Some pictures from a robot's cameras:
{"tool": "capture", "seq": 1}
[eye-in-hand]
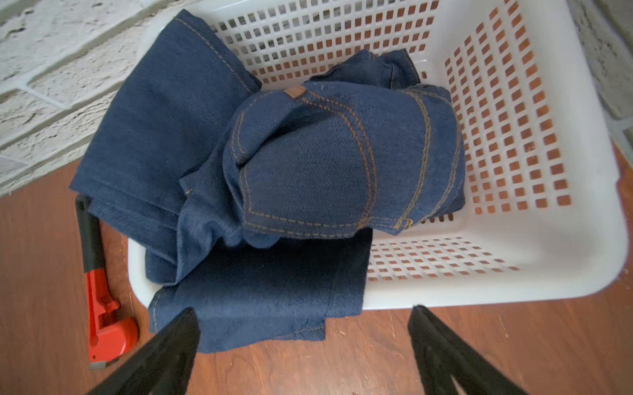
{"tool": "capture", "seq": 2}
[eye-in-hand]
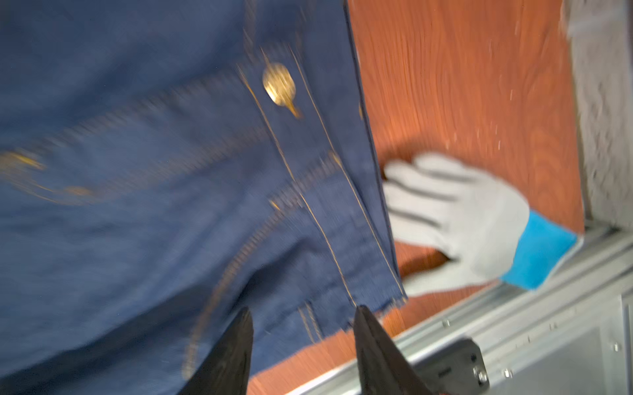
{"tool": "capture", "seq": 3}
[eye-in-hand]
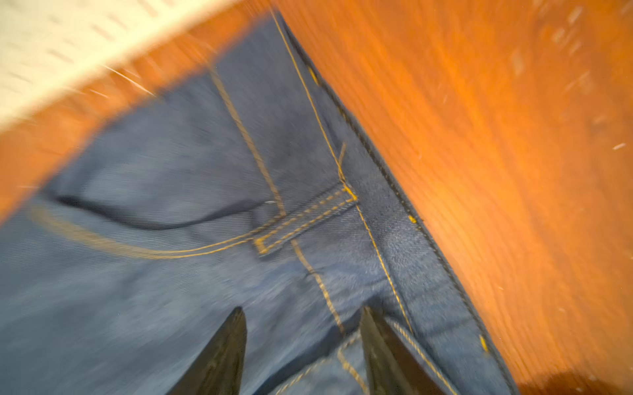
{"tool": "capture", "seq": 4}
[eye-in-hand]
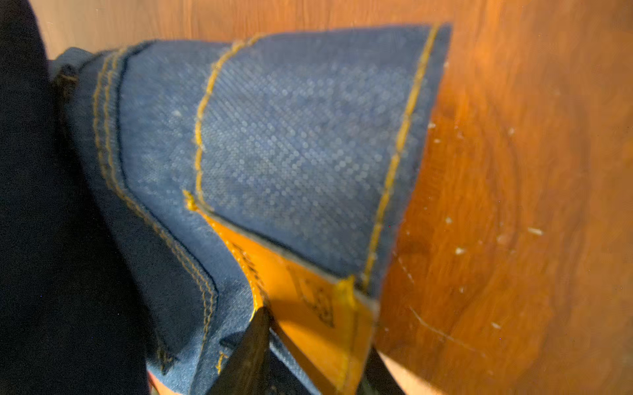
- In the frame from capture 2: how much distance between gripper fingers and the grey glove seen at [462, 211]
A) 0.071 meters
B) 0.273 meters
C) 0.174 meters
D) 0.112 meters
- C) 0.174 meters
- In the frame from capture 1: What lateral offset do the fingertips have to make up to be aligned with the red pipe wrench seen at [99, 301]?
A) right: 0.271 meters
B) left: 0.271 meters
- B) left: 0.271 meters
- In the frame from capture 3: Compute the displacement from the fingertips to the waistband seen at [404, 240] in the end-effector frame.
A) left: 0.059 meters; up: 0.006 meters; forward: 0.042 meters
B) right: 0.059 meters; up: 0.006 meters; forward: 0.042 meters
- B) right: 0.059 meters; up: 0.006 meters; forward: 0.042 meters
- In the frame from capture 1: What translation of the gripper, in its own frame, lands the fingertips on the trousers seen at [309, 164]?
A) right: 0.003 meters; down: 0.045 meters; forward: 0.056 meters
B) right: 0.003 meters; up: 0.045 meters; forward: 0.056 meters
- B) right: 0.003 meters; up: 0.045 meters; forward: 0.056 meters
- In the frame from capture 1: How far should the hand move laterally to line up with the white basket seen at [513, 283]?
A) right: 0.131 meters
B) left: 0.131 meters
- A) right: 0.131 meters
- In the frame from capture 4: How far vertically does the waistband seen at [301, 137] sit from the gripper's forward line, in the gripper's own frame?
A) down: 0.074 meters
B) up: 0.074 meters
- B) up: 0.074 meters
